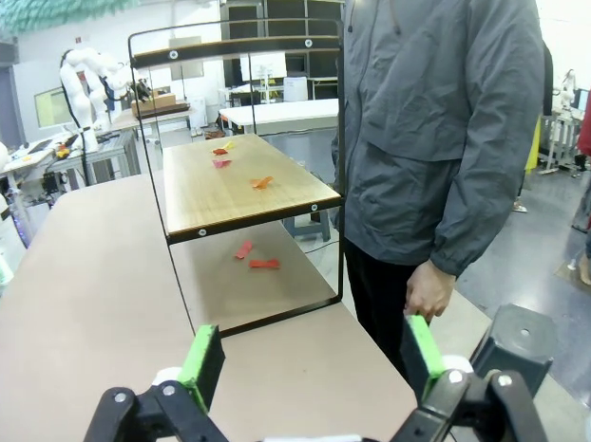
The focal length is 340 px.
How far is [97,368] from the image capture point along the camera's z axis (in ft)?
1.194

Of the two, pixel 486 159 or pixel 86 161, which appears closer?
pixel 486 159

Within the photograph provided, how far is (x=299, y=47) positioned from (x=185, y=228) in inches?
8.53

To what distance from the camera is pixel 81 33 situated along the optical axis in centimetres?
451.8

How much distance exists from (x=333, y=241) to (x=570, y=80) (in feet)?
12.117

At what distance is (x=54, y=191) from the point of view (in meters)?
1.992

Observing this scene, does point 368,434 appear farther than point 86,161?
No

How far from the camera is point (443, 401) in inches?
3.21

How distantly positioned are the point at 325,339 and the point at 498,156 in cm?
32.4

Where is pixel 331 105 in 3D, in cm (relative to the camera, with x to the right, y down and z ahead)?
(23.1, -75.3, 213.7)

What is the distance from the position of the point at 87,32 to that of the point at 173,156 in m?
6.149

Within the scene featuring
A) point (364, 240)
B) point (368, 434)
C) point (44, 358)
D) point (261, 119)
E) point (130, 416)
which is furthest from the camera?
point (261, 119)

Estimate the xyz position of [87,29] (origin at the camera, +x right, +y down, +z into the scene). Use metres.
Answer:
(-3.640, -3.386, 4.546)

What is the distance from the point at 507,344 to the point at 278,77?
552.3 cm

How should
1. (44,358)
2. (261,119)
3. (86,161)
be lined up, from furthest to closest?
(86,161) > (261,119) > (44,358)

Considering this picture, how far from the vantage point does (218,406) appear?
0.325 m

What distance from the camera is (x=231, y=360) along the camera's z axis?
1.264ft

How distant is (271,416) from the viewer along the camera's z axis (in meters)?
0.314

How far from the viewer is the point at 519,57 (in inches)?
12.95

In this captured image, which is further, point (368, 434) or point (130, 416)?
point (368, 434)

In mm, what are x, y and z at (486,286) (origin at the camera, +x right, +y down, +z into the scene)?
(1017, 347, 1607)

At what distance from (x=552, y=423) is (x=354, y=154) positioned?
1228 millimetres

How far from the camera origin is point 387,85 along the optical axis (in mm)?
488
